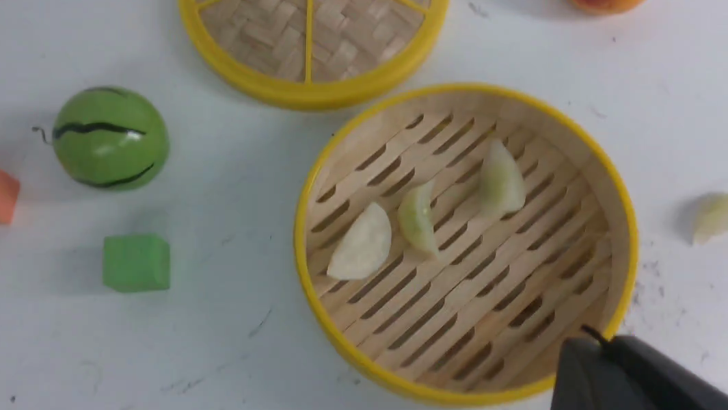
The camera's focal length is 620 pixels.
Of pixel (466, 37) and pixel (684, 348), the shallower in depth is pixel (684, 348).
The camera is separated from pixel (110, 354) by 439 millimeters.
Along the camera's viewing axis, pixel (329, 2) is 498 millimeters out.
